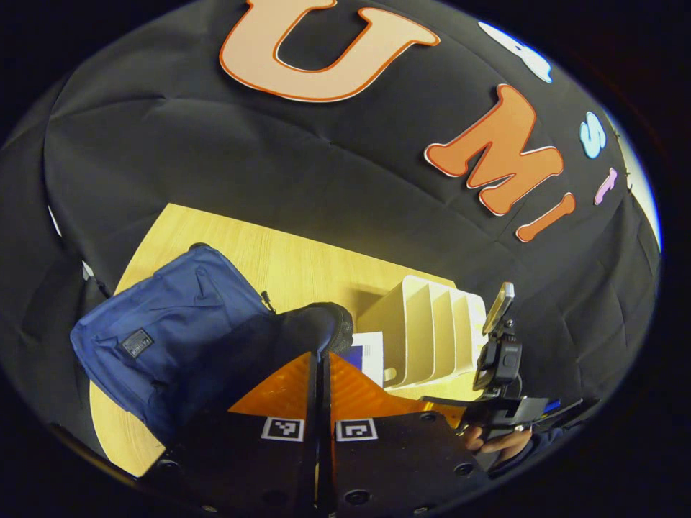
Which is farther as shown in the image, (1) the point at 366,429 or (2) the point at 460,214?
(2) the point at 460,214

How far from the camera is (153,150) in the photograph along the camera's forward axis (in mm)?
296

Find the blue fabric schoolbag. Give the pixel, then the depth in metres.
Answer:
(171, 324), 0.238 metres

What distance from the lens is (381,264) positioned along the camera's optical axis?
2.387ft

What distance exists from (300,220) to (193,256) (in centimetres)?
30.6

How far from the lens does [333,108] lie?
0.316m

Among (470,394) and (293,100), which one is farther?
(470,394)

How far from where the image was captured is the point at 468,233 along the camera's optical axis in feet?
2.093

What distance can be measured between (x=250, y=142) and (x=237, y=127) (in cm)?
4.3

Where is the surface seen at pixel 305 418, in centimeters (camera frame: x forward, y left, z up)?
(6.9, 1.3, -7.1)

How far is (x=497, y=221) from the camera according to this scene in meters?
0.574

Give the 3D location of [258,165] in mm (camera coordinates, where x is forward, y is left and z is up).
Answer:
(411, 170, 219)

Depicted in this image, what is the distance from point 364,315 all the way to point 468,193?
1.369 ft

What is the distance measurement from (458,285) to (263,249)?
0.855 m

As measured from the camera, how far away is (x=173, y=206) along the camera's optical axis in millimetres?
471

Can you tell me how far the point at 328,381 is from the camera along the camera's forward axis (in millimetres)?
102

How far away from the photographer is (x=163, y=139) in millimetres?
286

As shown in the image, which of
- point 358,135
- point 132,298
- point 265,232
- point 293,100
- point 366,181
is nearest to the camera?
point 132,298

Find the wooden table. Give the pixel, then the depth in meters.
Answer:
(294, 262), 0.559 meters
